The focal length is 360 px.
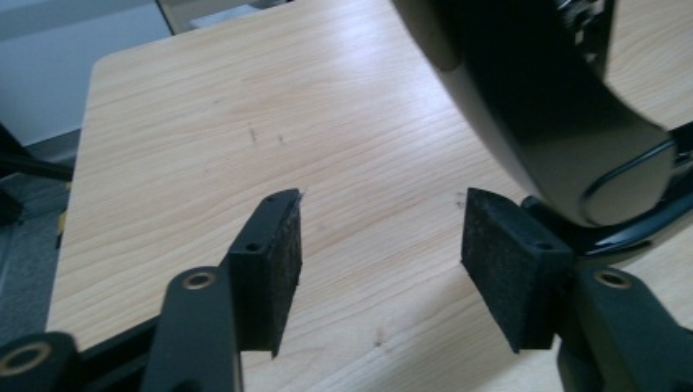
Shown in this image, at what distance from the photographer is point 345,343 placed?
17.7cm

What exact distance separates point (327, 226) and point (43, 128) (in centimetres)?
152.9

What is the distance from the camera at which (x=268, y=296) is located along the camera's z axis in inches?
2.98

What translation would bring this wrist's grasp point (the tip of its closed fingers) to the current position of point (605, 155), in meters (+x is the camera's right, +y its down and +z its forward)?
(0.077, -0.021, 0.005)

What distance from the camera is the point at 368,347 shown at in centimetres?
17.4

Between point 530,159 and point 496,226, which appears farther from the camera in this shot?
point 530,159

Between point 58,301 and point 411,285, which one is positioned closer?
point 411,285

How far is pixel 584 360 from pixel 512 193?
0.178 metres

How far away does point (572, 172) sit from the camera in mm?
120

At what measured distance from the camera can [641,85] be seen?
0.932 feet

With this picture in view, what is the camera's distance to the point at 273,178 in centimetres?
26.4

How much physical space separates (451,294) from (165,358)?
16.1 centimetres

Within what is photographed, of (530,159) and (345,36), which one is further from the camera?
(345,36)

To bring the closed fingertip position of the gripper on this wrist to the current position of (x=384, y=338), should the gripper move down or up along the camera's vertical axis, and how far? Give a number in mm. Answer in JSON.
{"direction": "down", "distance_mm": 64}

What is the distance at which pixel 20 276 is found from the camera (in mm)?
1007

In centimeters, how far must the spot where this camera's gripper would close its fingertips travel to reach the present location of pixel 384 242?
10.4

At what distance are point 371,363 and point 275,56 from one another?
34.1 cm

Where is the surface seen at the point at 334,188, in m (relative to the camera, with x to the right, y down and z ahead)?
(-0.009, -0.005, 0.249)

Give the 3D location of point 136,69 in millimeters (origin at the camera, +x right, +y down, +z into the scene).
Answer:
(-250, -150, 418)

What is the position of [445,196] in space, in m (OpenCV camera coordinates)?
(0.064, 0.001, 0.233)

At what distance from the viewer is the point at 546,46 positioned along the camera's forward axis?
0.281ft

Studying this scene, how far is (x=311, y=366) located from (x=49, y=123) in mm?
1562

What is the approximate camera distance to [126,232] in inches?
9.63

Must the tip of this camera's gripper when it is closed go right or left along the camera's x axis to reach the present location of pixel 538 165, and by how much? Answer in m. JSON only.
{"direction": "right", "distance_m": 0.051}

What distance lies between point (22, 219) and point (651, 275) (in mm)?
1574

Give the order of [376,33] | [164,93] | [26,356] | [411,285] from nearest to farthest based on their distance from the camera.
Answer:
[26,356]
[411,285]
[164,93]
[376,33]

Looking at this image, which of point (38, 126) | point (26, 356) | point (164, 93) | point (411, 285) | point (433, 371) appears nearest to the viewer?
point (26, 356)
